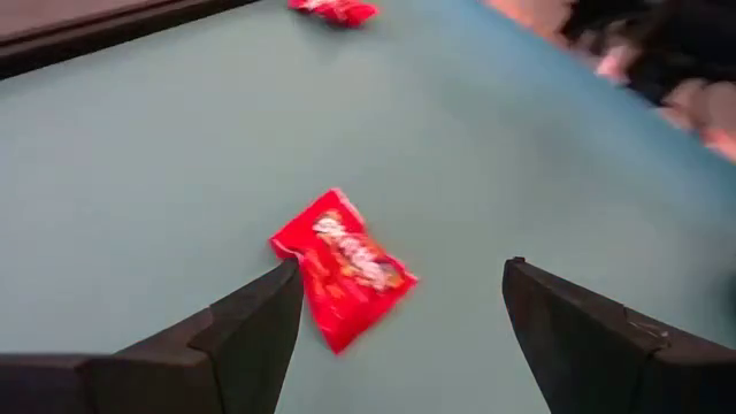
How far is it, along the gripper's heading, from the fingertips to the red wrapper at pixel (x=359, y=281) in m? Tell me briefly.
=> It's 0.10 meters.
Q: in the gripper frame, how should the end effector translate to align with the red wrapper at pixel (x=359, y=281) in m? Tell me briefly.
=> That's 0.02 meters to the left and 0.06 meters down.
